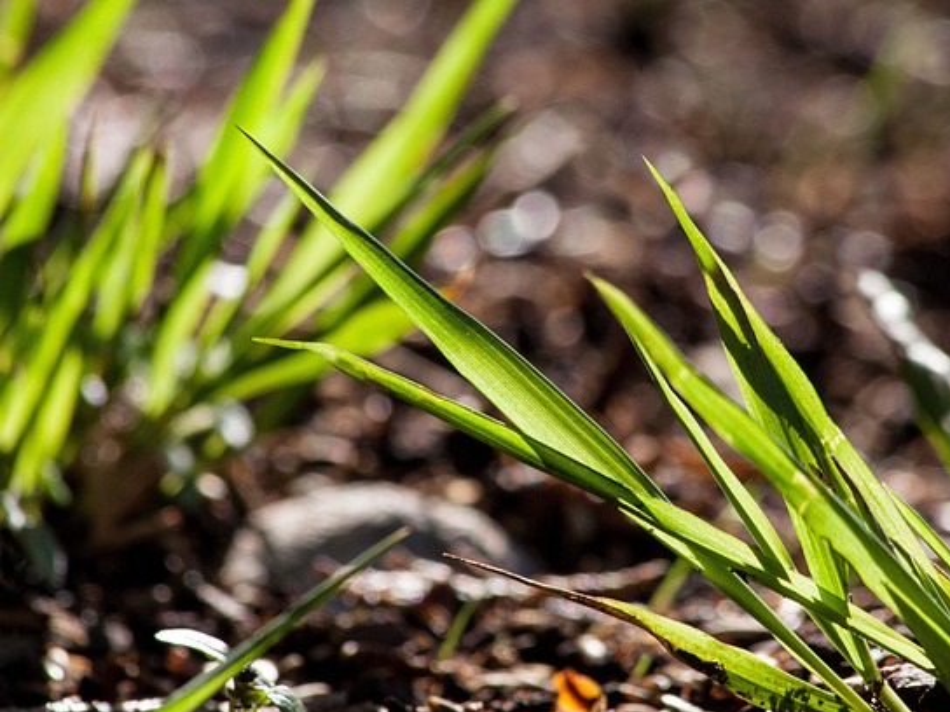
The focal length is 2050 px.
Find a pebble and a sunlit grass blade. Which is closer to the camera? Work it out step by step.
Pebble: at (351, 531), depth ≈ 36.1 cm
Sunlit grass blade: at (620, 496), depth ≈ 24.8 cm
Comparison: 24.8 < 36.1
Answer: sunlit grass blade
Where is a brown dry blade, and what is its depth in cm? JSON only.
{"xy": [711, 658], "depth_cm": 25.6}
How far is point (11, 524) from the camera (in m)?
0.306
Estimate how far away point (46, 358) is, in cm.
31.3
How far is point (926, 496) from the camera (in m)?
0.405
